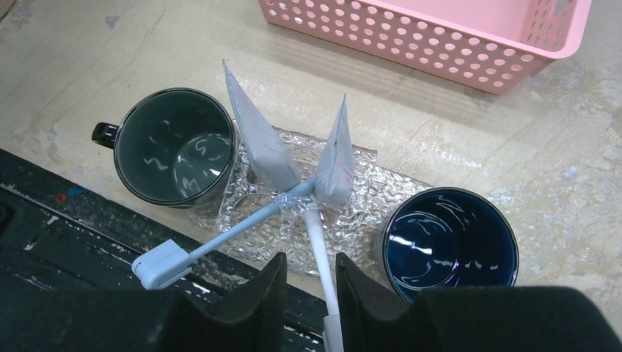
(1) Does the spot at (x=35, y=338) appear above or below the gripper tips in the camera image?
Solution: below
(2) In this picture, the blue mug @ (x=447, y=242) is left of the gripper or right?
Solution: right
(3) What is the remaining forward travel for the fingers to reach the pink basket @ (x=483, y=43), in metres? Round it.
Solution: 0.18 metres
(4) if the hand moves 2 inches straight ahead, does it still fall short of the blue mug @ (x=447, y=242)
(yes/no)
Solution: yes
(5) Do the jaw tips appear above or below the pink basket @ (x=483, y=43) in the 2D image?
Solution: below
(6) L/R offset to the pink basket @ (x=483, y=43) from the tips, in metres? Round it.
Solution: right by 0.14 metres
